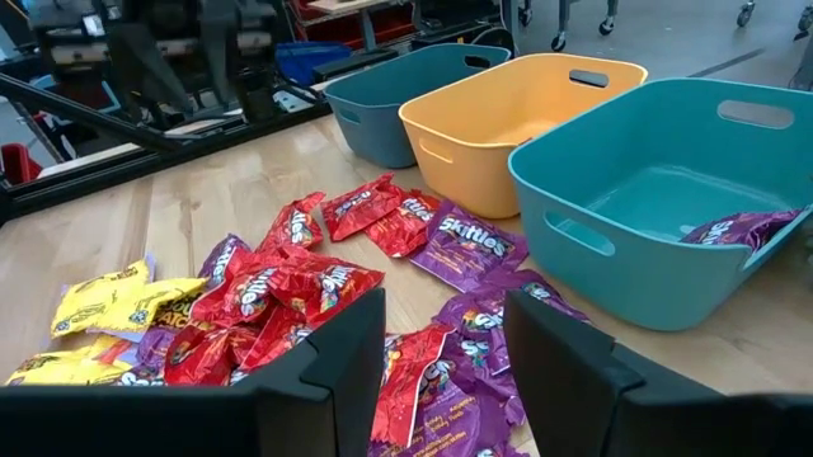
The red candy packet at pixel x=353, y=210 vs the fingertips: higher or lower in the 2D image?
higher
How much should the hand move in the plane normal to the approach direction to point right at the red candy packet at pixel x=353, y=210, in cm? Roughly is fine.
6 left; 6 down
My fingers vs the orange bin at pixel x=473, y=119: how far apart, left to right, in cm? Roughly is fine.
6 right
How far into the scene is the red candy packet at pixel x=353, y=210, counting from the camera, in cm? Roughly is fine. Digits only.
38
